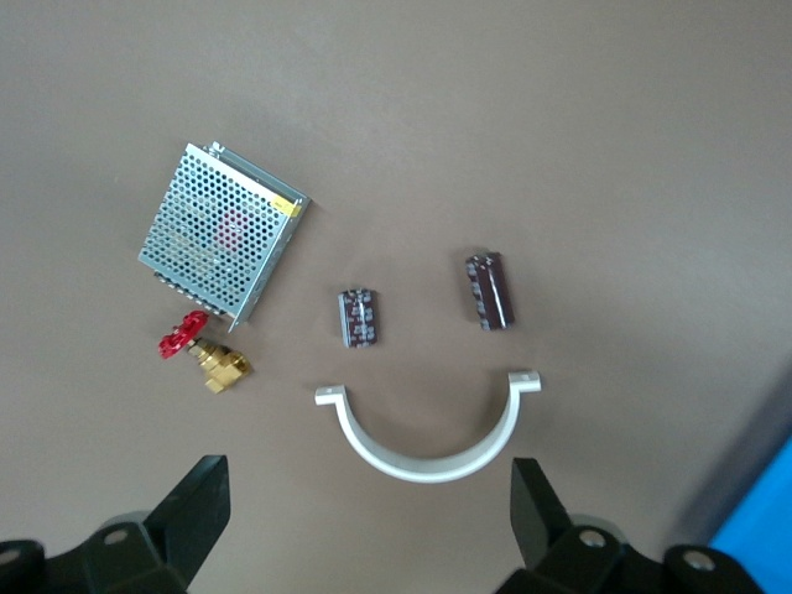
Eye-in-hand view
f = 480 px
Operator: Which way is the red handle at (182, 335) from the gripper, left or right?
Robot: With the gripper as reference, the red handle at (182, 335) sits to the left.
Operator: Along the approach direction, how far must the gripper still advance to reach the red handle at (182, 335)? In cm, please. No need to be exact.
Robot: The forward offset of the red handle at (182, 335) from the gripper's fingertips along the gripper's axis is 25 cm.
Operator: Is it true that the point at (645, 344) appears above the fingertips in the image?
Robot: Yes.
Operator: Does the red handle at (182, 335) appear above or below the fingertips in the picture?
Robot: In the picture, the red handle at (182, 335) is above the fingertips.
